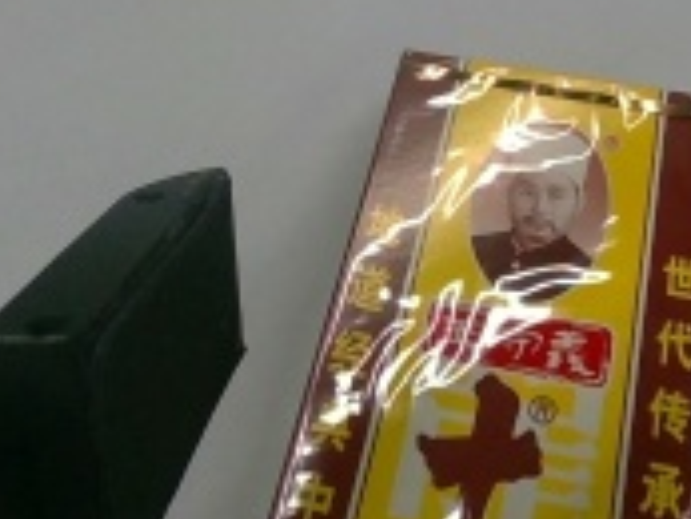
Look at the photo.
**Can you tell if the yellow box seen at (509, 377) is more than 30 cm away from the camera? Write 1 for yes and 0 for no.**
0

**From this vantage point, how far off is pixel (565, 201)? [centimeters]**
~13.9 cm.

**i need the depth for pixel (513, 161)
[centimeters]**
~14.3 cm.

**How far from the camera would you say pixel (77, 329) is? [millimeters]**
~71 mm.

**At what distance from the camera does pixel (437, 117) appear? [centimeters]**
~14.9 cm.

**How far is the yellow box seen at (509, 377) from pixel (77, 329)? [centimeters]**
~7.5 cm.

